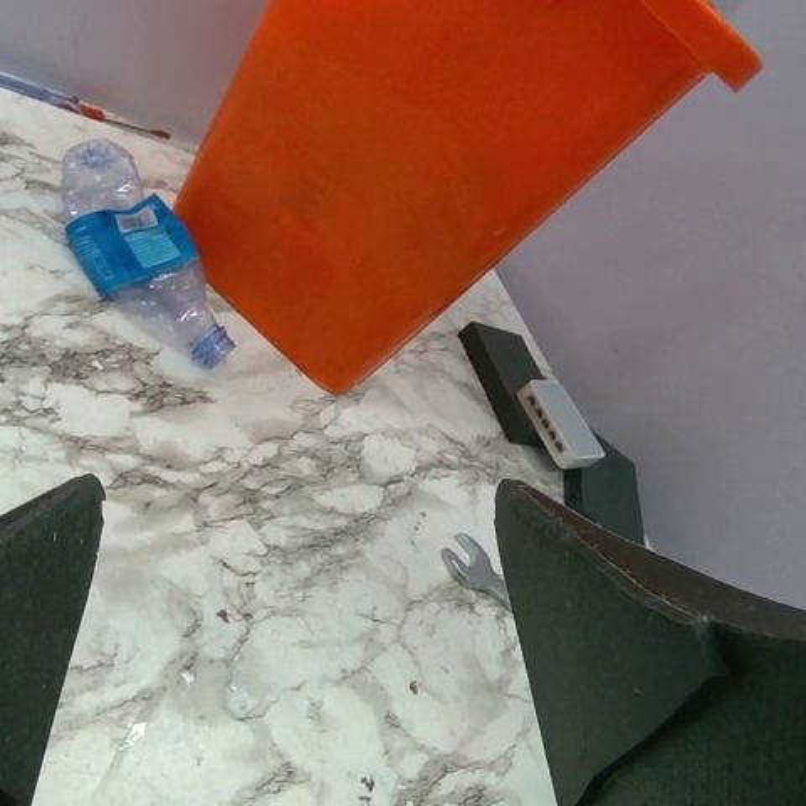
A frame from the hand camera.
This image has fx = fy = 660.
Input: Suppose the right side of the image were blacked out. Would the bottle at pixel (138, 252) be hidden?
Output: no
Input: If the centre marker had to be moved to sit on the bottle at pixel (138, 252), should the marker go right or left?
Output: left
